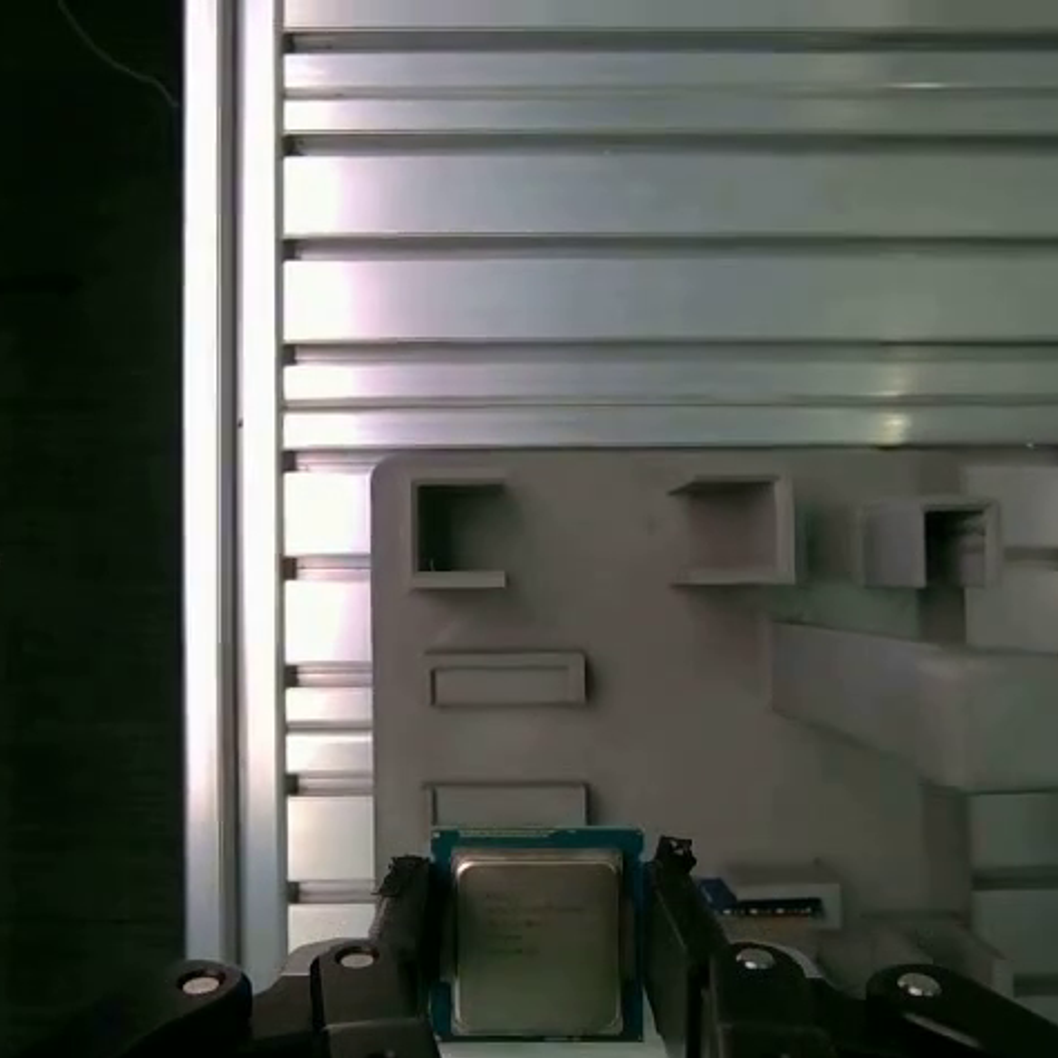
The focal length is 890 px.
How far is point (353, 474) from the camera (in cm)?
33.2
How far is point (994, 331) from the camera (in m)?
0.33
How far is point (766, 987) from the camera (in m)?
0.10
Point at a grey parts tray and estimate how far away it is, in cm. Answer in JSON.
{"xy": [579, 603], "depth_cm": 32.3}
